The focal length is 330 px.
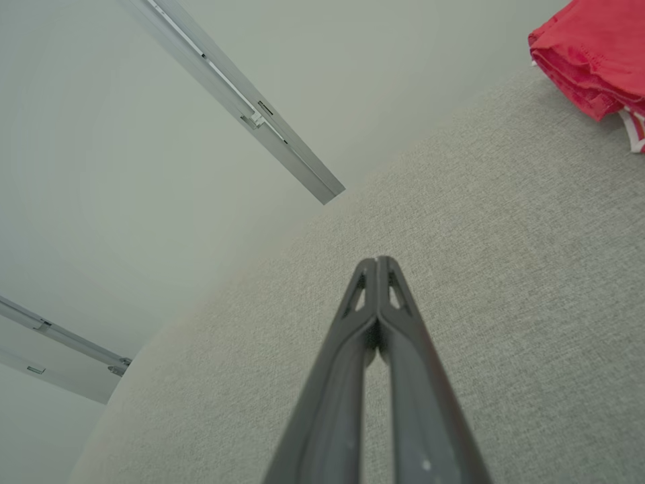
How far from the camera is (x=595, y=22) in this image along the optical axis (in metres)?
0.198

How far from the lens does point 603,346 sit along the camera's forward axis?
0.431ft

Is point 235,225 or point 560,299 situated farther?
point 235,225

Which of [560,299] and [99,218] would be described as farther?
[99,218]

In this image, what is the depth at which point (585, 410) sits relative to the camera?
12.4 cm

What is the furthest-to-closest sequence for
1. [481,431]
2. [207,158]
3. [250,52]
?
[207,158] → [250,52] → [481,431]

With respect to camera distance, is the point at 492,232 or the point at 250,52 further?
the point at 250,52

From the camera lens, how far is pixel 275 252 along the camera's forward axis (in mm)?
466

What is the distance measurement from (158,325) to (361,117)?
92.5 centimetres

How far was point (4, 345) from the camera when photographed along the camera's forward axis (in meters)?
1.121

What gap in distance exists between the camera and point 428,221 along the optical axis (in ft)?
0.866

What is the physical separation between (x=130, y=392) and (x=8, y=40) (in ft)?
2.251

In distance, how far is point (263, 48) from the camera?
0.629m

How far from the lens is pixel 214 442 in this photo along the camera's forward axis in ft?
0.934

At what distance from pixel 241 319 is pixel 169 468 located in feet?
0.483

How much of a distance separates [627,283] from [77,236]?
1120 mm

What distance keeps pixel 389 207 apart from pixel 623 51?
0.205 m

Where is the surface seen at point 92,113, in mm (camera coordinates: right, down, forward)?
(-471, -264, 735)

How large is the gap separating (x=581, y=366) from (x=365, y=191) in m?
0.290

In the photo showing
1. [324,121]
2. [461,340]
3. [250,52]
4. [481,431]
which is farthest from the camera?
[324,121]

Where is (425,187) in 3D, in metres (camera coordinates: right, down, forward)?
(0.097, -0.051, 0.300)

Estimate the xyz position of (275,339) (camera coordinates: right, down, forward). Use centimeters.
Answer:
(-4.1, 8.9, 31.2)

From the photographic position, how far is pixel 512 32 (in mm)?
565
